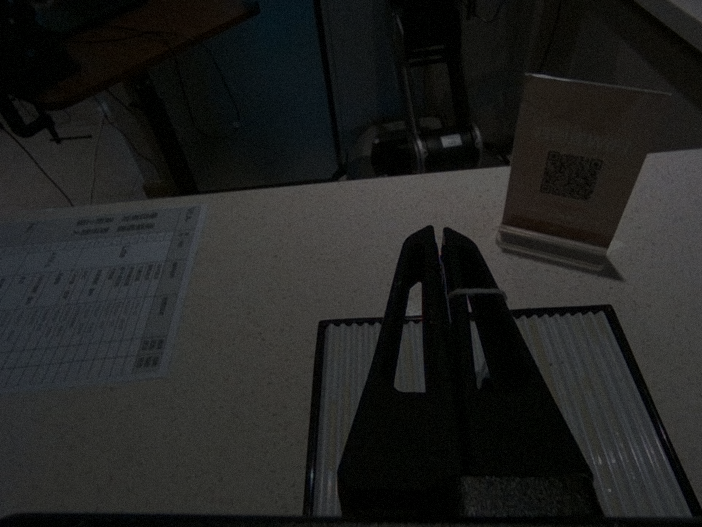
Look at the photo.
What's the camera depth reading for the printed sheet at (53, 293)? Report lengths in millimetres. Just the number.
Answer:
453
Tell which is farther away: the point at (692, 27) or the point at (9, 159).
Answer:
point at (9, 159)
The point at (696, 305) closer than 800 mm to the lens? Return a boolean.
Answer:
true
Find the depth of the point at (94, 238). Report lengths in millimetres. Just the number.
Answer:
503
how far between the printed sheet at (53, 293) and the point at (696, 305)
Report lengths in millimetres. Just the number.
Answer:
565
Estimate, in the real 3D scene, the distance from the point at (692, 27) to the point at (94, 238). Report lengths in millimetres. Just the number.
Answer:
976
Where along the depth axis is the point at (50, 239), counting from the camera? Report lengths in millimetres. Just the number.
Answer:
507
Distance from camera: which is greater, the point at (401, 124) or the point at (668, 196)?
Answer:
point at (401, 124)
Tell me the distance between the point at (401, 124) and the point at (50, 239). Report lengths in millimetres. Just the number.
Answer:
1453
